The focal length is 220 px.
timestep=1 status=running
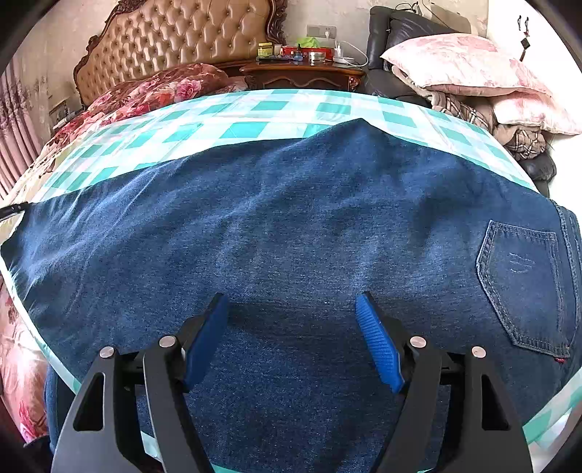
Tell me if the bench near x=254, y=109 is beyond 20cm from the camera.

yes

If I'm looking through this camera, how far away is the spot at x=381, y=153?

19.3cm

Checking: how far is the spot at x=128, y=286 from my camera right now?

12.7cm

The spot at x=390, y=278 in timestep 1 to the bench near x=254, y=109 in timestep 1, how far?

35.7cm

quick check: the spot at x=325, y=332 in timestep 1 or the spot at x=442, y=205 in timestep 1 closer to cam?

the spot at x=325, y=332 in timestep 1

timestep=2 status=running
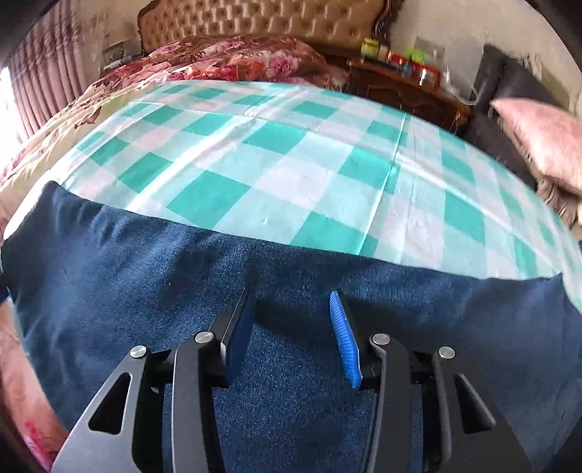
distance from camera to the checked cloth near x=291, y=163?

21.4cm

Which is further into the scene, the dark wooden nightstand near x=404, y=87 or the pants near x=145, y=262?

the dark wooden nightstand

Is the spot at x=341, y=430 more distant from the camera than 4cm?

yes

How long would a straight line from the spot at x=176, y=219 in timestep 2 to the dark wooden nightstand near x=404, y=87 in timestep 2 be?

98.5cm

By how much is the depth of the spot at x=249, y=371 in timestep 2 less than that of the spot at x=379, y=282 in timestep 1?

2.5cm

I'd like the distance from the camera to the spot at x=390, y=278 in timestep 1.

12.7cm

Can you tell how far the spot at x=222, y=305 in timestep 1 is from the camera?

10.6cm

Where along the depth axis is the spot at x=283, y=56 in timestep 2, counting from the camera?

69.8cm

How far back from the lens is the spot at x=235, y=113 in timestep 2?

29.3cm

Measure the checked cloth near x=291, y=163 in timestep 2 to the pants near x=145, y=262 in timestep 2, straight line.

15.9cm

